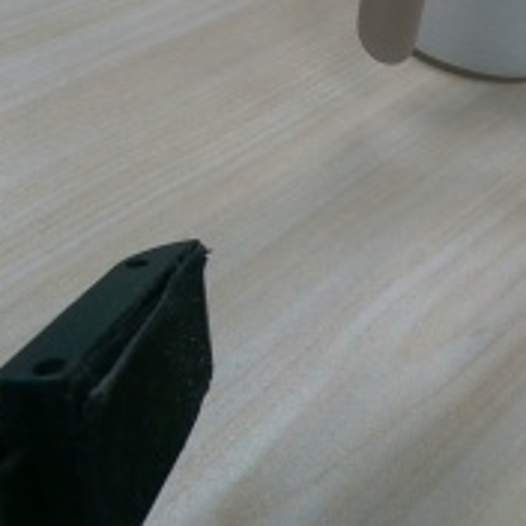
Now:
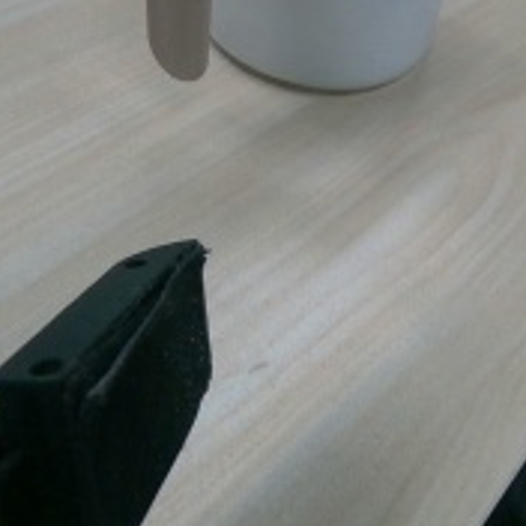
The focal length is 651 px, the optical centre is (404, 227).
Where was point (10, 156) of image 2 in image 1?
[227, 137]
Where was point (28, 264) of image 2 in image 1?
[257, 232]
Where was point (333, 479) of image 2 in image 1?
out of view
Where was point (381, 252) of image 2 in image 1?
out of view
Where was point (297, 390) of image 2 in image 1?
[517, 354]
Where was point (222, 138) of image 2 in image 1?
[412, 122]
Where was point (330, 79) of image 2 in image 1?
[508, 66]
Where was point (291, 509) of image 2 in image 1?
out of view
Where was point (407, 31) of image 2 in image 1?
out of view
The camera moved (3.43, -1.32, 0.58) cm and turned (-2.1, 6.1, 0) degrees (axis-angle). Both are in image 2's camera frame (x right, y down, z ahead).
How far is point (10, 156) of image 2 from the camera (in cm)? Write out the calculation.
Match in image 1: (227, 137)
Lens distortion: small
Without the rotation = (227, 137) rotated by (2.1, -6.1, 0) degrees = (149, 109)
Disparity in x = 149 - 10 = 139 px
Pixels from centre = 149 - 404 = -255 px
Depth = (focal length * move right - pixels from centre * move ahead) / disparity = (651 * 3.43 - (-255) * 0.58) / 139 = (2232.93 - (-147.9)) / 139 = 2380.83 / 139 = 17.1 cm
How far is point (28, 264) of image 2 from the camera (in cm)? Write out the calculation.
Match in image 1: (257, 232)
Lens distortion: small
Without the rotation = (257, 232) rotated by (2.1, -6.1, 0) degrees = (182, 208)
Disparity in x = 182 - 28 = 154 px
Pixels from centre = 182 - 404 = -222 px
Depth = (focal length * move right - pixels from centre * move ahead) / disparity = (651 * 3.43 - (-222) * 0.58) / 154 = (2232.93 - (-128.76)) / 154 = 2361.69 / 154 = 15.3 cm
